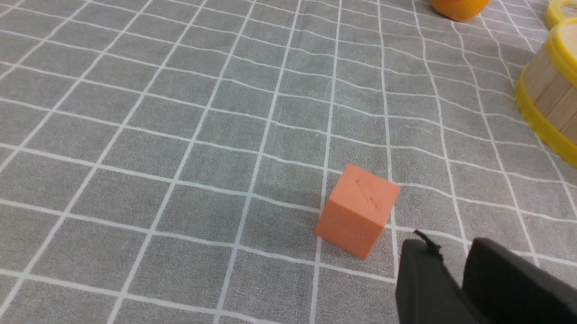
<question>Which one's nearer, the spot at 504,204 or the orange cube located at 358,210?
Options: the orange cube located at 358,210 | the spot at 504,204</question>
<answer>the orange cube located at 358,210</answer>
<question>Say which is nearer to the lens: the spot at 16,111 or the spot at 73,14.
Options: the spot at 16,111 | the spot at 73,14</question>
<answer>the spot at 16,111</answer>
<question>Report the depth value at the spot at 522,92.
Options: 65.2cm | 162.3cm | 102.9cm | 41.3cm</question>
<answer>41.3cm</answer>
<question>Determine whether the spot at 47,151 or the spot at 434,38 is closer to the camera.
Options: the spot at 434,38 | the spot at 47,151</question>
<answer>the spot at 47,151</answer>
